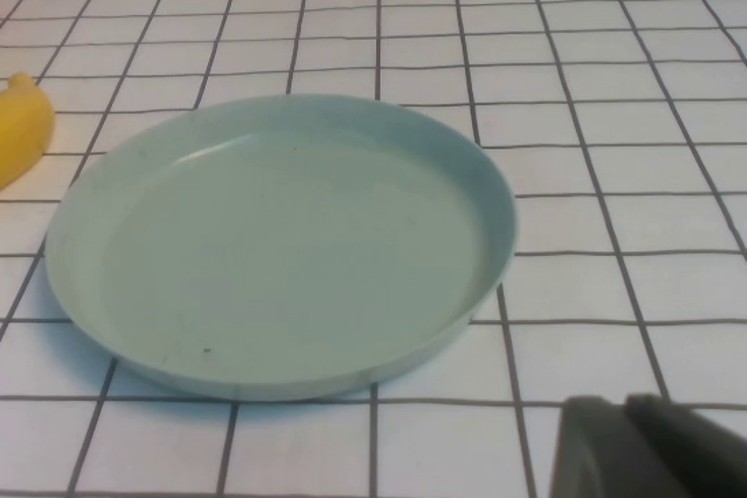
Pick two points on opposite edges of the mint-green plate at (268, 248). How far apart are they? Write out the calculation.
True size: about 19.5 cm
Edge pixels: (47, 248), (512, 248)
Apparent size = 512 - 47 = 465 px
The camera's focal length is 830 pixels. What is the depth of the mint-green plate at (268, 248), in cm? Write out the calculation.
Distance = focal length * true size / apparent size = 830 * 19.5 / 465 = 34.8 cm
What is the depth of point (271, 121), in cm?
43.3
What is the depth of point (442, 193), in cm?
38.8
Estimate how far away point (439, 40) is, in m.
0.517
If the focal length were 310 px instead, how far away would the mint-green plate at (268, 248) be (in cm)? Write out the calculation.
Distance = focal length * true size / apparent size = 310 * 19.5 / 465 = 13.0 cm
